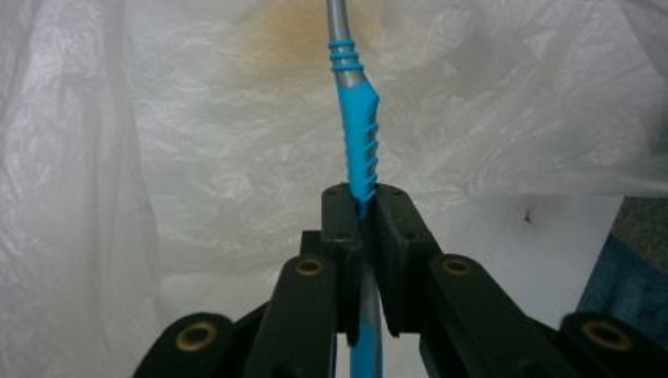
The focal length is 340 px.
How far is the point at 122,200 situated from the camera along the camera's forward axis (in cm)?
20.8

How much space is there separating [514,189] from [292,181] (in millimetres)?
142

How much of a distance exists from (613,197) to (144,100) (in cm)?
31.9

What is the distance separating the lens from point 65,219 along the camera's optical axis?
20.4 cm

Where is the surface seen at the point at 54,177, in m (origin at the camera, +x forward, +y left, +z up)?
(0.213, 0.176, 0.008)

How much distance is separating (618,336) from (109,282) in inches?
8.78

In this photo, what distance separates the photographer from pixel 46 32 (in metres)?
0.252

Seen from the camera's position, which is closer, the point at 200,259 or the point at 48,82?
the point at 200,259

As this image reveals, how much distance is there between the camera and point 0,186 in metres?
0.210

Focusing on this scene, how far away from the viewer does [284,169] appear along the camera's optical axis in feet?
0.710

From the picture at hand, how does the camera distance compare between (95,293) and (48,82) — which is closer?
(95,293)

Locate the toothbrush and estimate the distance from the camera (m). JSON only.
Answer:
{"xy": [361, 145], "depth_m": 0.088}

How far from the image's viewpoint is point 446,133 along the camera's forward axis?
229 mm

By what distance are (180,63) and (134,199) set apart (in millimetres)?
104

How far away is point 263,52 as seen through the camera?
250 millimetres

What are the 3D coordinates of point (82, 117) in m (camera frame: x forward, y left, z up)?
(0.227, 0.168, 0.048)

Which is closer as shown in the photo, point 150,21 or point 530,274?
point 530,274

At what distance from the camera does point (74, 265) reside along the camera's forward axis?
0.195 m
